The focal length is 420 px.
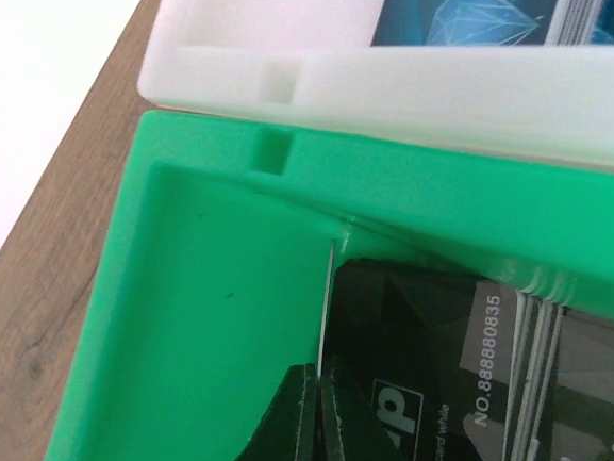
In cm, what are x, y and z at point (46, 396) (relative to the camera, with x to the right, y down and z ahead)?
(-14.1, 9.0, 22.6)

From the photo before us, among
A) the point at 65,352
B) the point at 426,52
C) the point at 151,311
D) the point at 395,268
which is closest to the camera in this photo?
the point at 426,52

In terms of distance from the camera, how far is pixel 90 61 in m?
0.238

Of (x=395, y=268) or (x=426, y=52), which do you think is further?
(x=395, y=268)

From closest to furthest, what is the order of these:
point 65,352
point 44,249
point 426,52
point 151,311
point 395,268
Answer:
point 426,52 < point 151,311 < point 395,268 < point 65,352 < point 44,249

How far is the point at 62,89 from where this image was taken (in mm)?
241

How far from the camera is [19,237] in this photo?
26.5 centimetres

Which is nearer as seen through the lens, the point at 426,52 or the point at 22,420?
the point at 426,52

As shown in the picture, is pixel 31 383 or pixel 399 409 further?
pixel 31 383

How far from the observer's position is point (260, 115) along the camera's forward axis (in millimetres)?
68

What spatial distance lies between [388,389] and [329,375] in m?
0.020

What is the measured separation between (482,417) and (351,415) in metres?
0.037

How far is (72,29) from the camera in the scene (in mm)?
223

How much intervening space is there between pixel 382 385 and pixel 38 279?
0.230 m

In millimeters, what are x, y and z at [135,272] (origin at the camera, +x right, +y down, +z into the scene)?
(-31, 8, 77)

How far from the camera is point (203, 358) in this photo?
9.2cm

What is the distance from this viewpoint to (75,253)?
0.228m

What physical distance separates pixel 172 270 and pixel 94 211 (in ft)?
0.549

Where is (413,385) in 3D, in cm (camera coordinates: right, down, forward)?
(2.4, 3.5, 9.3)

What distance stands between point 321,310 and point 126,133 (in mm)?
156

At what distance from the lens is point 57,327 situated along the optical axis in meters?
0.228

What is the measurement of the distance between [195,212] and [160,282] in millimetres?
15

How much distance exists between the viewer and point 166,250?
0.079 metres
